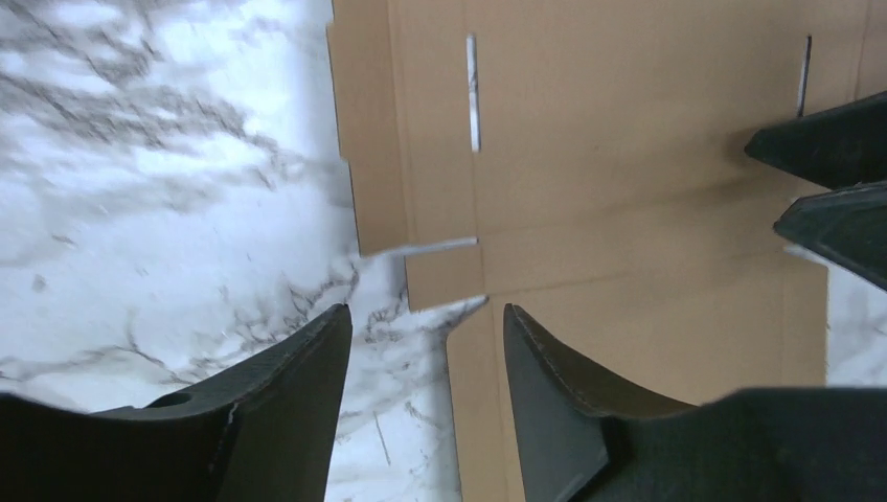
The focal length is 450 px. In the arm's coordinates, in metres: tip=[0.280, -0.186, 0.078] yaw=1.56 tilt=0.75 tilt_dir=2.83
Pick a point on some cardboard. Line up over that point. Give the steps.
Cardboard: pixel (611, 198)
Spot straight below the gripper: (393, 275)
Error right in the image ≈ 0.113 m
Error up in the image ≈ 0.034 m
Image right, in the arm's axes = (cos(yaw), sin(yaw)) = (cos(1.56), sin(1.56)) = (0.011, 1.000)
Image up, in the arm's axes = (-sin(yaw), cos(yaw)) = (-1.000, 0.011)
Move = error right × image right + error up × image up = 0.113 × (0.011, 1.000) + 0.034 × (-1.000, 0.011) = (-0.033, 0.113) m
Goal = tip + move = (0.280, -0.186) + (-0.033, 0.113) = (0.247, -0.073) m
Length of the move = √((-0.033)² + 0.113²) = 0.118 m
Lined up already (within 0.02 m)? 0.118 ≥ 0.02, so no
